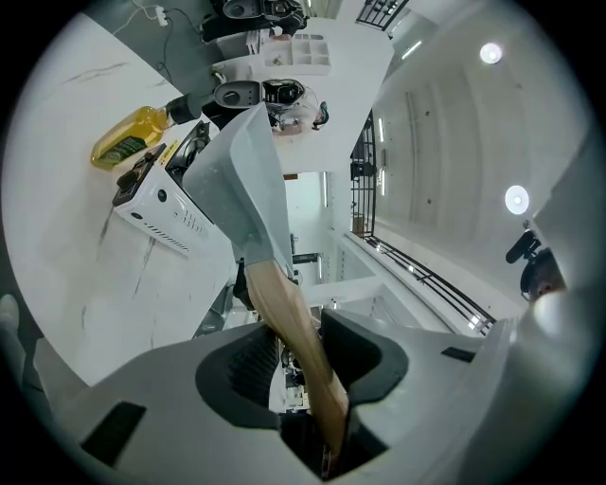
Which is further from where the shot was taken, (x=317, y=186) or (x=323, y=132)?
(x=317, y=186)

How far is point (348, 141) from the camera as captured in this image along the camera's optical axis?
2.151 m

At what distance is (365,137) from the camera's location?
3.378m

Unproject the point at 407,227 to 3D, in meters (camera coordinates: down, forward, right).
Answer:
(-0.499, 4.341, 3.650)

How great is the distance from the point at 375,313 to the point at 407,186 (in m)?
4.333

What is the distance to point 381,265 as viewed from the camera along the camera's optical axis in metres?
2.501

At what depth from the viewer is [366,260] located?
2762mm

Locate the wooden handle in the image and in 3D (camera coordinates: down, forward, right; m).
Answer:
(284, 313), at (0.046, 0.087, -0.012)

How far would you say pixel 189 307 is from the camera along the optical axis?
1.040 ft

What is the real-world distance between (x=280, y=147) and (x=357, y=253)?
2644mm

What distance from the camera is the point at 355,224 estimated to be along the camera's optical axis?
426.4 cm

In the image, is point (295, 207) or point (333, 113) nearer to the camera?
point (333, 113)

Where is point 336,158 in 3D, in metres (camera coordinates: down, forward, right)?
(-1.499, 2.320, 0.602)

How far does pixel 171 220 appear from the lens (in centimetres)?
21.1

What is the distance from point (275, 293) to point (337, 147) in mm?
2769

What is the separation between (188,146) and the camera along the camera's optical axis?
0.240 meters

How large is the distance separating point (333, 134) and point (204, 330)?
128.04 inches

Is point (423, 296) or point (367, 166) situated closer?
point (423, 296)
